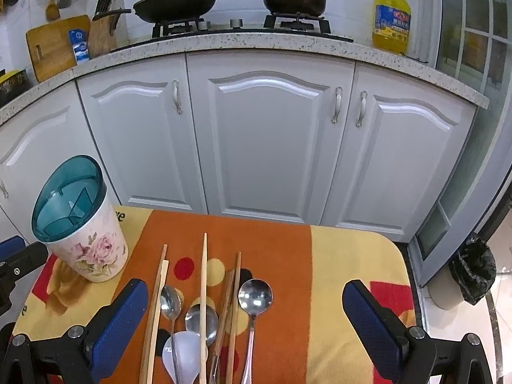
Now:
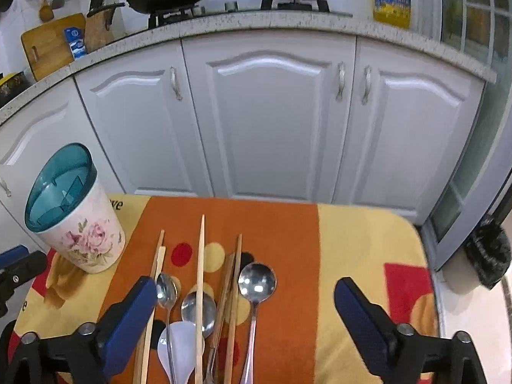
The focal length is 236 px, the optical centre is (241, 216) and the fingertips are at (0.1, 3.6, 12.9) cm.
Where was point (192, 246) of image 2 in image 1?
[194, 261]
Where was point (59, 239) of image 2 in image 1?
[68, 250]
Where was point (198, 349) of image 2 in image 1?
[202, 356]
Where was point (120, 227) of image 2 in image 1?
[123, 238]
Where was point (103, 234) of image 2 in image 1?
[110, 247]
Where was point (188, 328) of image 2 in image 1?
[192, 337]
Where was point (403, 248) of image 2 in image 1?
[388, 267]
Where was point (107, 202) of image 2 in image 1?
[114, 216]
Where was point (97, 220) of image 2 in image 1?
[106, 233]
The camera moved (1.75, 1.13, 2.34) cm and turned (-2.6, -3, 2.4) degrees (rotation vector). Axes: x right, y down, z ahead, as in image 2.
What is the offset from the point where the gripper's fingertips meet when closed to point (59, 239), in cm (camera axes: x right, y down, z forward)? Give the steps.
Match in image 1: (68, 250)
Lens distortion: too large to triangulate
Estimated depth ≈ 20.8 cm
Right of the camera ≈ -20.6 cm
Down from the camera ≈ 2.7 cm
From the fingertips = (right, down, depth) − fingertips = (-20.6, 2.7, 20.8) − (0.1, 3.6, 12.9) = (-20.7, -0.9, 7.9) cm
Is that point where the fingertips would close? no
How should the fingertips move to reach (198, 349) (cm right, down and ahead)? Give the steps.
Match in image 1: (202, 356)
Lens distortion: significant, but it mostly cancels in the depth
Corrected for the turn = (202, 356) rotated by (2.6, 3, -2.4) degrees = (221, 342)
Disparity in x = 221 − 198 = 23 px
Pixels from centre = 221 − 241 = -20 px
Depth = (focal length × move right − pixels from centre × move ahead) / disparity = (236 × 1.75 − (-20) × 2.34) / 23 = (413 − (-46.8)) / 23 = 459.8 / 23 = 20.0 cm
Right of the camera ≈ -4.2 cm
Down from the camera ≈ 12.9 cm
From the fingertips = (right, down, depth) − fingertips = (-4.2, 12.9, 20.0) − (0.1, 3.6, 12.9) = (-4.3, 9.3, 7.1) cm
Is that point where the fingertips would close? no
